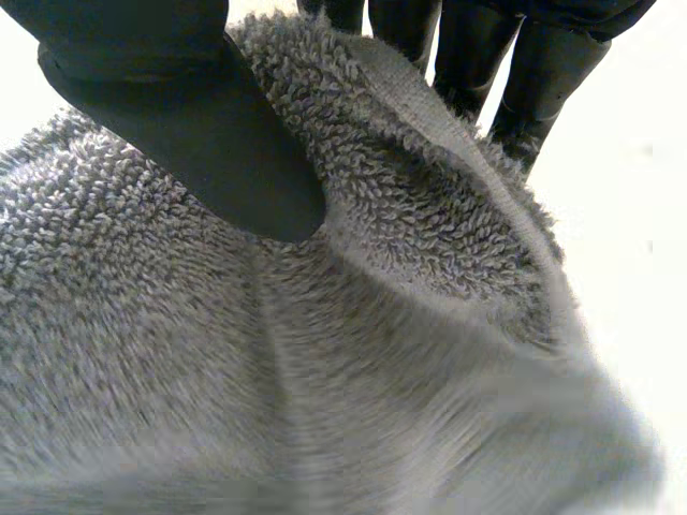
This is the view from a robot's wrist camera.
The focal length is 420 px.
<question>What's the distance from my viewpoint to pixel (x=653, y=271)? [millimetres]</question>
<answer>around 507 mm</answer>
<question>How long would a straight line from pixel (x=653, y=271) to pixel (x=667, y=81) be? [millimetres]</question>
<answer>around 241 mm</answer>
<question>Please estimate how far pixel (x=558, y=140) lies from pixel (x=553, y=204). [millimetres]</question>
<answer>around 87 mm</answer>
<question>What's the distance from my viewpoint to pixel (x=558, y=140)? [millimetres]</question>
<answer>around 559 mm</answer>
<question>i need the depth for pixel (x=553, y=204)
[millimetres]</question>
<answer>around 553 mm</answer>
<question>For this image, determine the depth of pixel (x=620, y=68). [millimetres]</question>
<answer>around 542 mm</answer>
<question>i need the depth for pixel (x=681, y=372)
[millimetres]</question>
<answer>around 485 mm</answer>
